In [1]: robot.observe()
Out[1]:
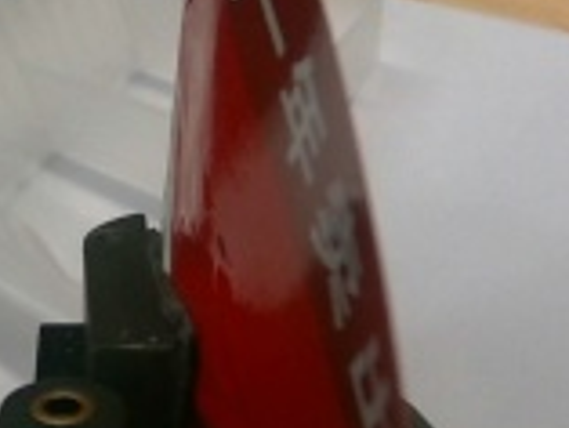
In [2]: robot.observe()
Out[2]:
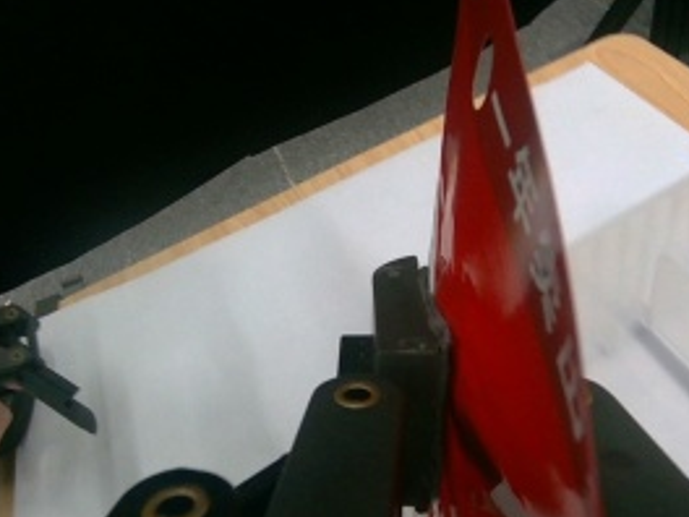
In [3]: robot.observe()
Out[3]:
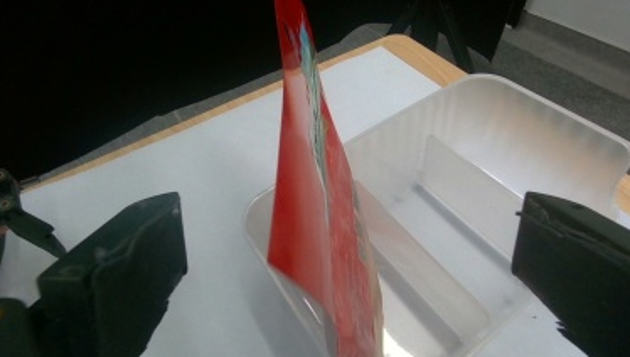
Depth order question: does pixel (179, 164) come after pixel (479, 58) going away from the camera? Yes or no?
No
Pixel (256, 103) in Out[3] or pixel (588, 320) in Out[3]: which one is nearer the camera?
Pixel (588, 320) in Out[3]
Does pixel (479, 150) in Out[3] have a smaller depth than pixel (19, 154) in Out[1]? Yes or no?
Yes
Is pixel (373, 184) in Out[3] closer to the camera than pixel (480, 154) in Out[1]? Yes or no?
Yes
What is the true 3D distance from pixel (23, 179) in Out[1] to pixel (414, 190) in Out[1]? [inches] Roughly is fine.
~8 inches
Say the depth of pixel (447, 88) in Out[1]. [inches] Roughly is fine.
~16 inches
